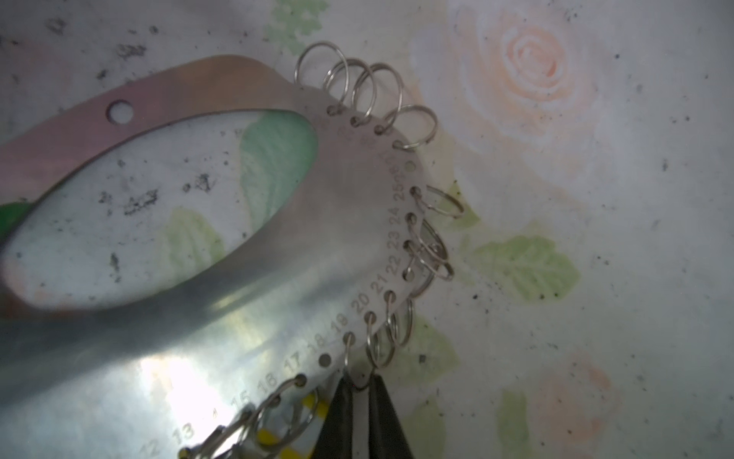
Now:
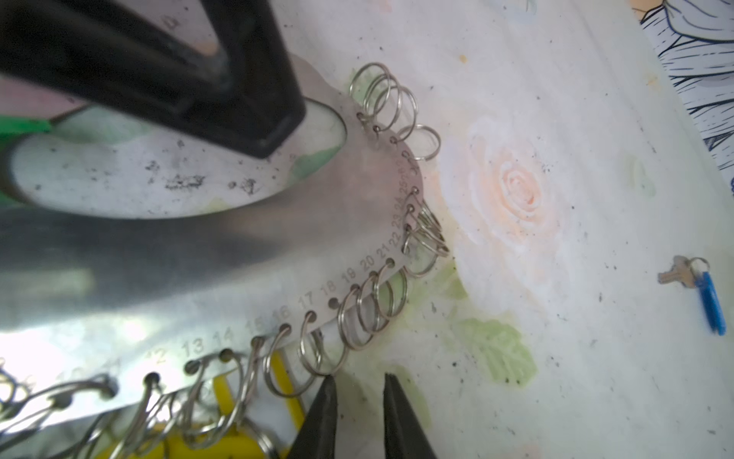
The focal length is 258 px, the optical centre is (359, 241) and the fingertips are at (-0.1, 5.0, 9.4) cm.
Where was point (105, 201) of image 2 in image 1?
[78, 247]
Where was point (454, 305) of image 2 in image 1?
[465, 235]
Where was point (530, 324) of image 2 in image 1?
[565, 227]
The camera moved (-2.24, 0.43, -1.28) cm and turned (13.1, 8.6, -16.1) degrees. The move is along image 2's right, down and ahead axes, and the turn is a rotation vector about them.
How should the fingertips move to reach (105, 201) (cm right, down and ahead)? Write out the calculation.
Match in image 1: (78, 247)
Lens distortion: small
Corrected for the turn = (78, 247) rotated by (-13.1, -8.6, 16.1) degrees = (-19, 212)
Shift in x = -19 - 105 = -124 px
Pixels from centre = -19 - 359 = -378 px
Depth = (focal length × move right - pixels from centre × move ahead) / shift = (258 × (-2.24) - (-378) × (-1.28)) / (-124) = (-577.92 - 483.84) / (-124) = -1061.76 / (-124) = 8.6 cm
Right of the camera = (x - centre x) × depth / focal length = (105 - 359) × 8.6 / 258 = -8.5 cm
Down from the camera = (y - centre y) × depth / focal length = (201 - 241) × 8.6 / 258 = -1.3 cm
From the fingertips = (right, down, depth) - fingertips = (-8.5, -1.3, 8.6) - (-0.1, 5.0, 9.4) = (-8.4, -6.3, -0.8) cm
Between the fingers? no
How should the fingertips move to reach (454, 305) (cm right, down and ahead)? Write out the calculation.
Match in image 1: (465, 235)
Lens distortion: small
Corrected for the turn = (465, 235) rotated by (-13.1, -8.6, 16.1) degrees = (414, 317)
Shift in x = 414 - 454 = -40 px
Pixels from centre = 414 - 359 = 55 px
Depth = (focal length × move right - pixels from centre × move ahead) / shift = (258 × (-2.24) - 55 × (-1.28)) / (-40) = (-577.92 - (-70.4)) / (-40) = -507.52 / (-40) = 12.7 cm
Right of the camera ≈ 4.7 cm
Down from the camera ≈ 2.9 cm
From the fingertips = (right, down, depth) - fingertips = (4.7, 2.9, 12.7) - (-0.1, 5.0, 9.4) = (4.8, -2.1, 3.3) cm
Between the fingers? no
